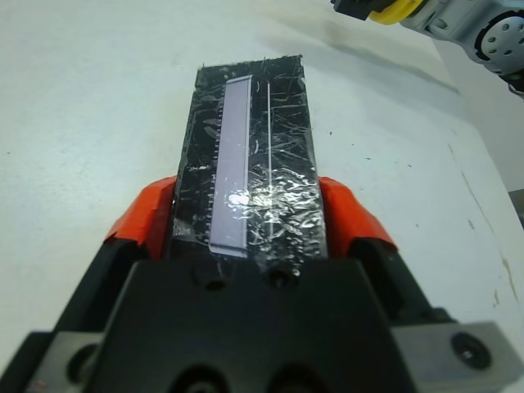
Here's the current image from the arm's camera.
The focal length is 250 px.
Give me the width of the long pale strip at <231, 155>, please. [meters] Around 0.014 m, I'd say.
